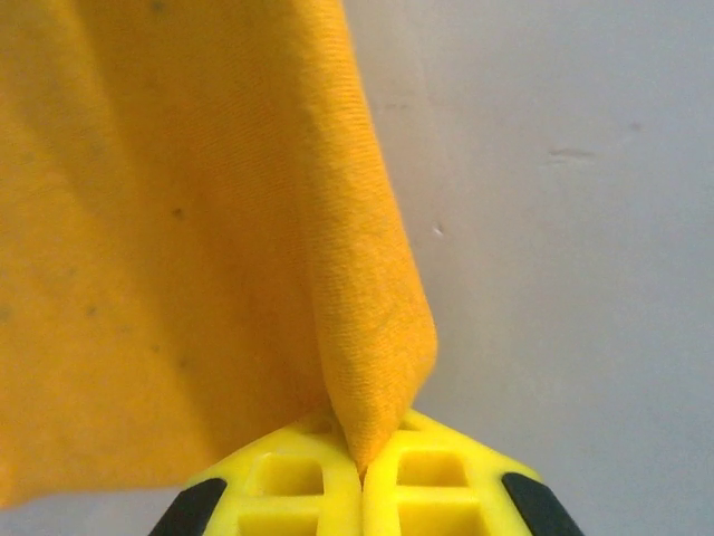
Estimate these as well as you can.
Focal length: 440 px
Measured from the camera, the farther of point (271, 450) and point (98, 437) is point (98, 437).
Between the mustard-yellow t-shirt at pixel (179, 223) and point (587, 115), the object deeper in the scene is the mustard-yellow t-shirt at pixel (179, 223).
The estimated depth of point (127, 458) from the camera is 121 millimetres.
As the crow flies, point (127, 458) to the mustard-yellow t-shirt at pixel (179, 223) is 71 millimetres.
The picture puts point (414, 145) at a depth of 81 millimetres.
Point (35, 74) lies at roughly 92 millimetres from the camera.
